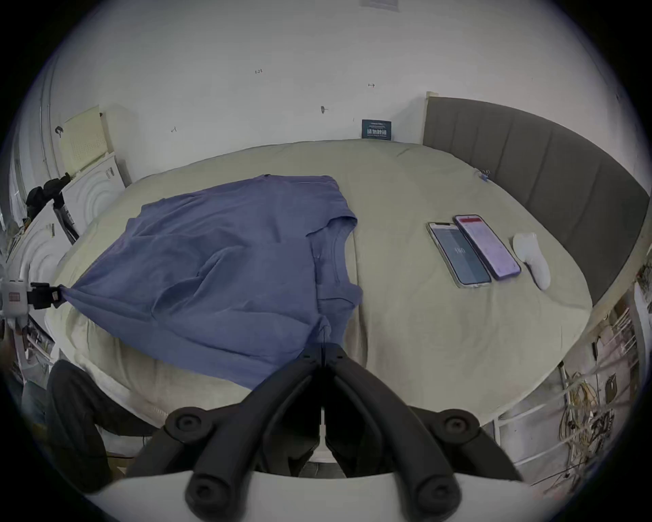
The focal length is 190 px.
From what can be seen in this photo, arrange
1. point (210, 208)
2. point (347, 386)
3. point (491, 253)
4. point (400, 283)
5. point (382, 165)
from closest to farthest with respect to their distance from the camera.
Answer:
point (347, 386), point (400, 283), point (491, 253), point (210, 208), point (382, 165)

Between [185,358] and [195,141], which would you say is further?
[195,141]

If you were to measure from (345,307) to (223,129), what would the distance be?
1234 mm

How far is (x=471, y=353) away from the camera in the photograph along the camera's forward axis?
16.1cm

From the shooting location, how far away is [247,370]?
0.158 meters

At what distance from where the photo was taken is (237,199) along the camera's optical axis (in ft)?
1.221

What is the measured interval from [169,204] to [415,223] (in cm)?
60.2

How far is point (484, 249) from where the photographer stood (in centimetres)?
26.4

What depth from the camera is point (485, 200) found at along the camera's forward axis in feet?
1.197

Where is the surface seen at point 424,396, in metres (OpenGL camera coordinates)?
(0.094, -0.128, -0.139)

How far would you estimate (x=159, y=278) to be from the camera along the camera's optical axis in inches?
8.87

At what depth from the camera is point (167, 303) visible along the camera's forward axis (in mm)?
197

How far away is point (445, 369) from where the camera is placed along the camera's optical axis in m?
0.155

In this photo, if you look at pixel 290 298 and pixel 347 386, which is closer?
pixel 347 386

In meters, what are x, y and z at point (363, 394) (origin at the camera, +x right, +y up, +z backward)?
(0.014, -0.050, -0.062)

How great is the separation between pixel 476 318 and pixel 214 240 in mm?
397

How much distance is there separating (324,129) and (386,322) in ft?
3.596

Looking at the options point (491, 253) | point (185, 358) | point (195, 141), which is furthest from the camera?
point (195, 141)

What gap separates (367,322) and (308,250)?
0.122 m

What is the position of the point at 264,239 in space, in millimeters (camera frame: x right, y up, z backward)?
(-95, 33, -283)

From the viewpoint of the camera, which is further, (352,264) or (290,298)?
(352,264)

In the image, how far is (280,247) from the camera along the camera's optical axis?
0.877 feet

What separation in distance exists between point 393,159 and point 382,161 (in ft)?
0.158
